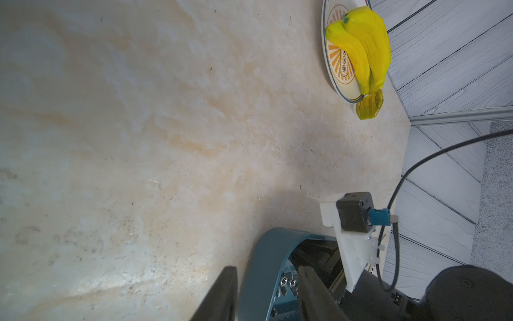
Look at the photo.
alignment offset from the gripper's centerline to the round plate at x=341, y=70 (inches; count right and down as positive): (+6.0, -3.4)
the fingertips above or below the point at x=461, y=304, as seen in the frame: above
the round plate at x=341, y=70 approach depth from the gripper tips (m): 0.318
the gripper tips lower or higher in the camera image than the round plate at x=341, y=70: lower
